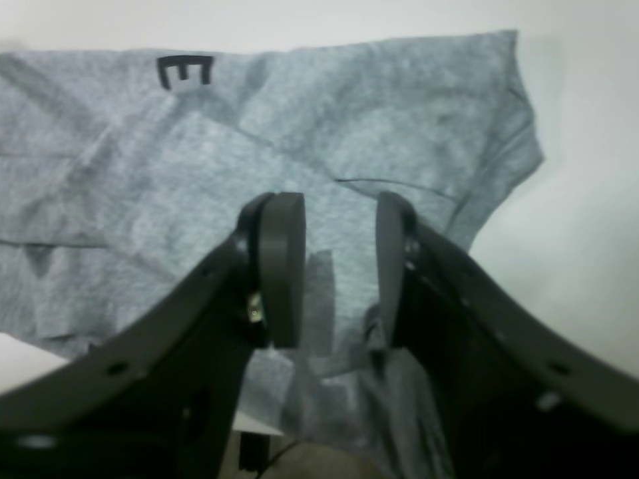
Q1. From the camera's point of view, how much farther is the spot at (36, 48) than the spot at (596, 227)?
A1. roughly 5.7 cm

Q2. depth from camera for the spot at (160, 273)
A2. roughly 21.4 cm

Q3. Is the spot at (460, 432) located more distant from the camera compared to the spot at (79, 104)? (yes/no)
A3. no

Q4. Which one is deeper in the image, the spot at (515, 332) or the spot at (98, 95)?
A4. the spot at (98, 95)

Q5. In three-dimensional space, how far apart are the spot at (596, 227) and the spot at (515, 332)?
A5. roughly 16.9 cm

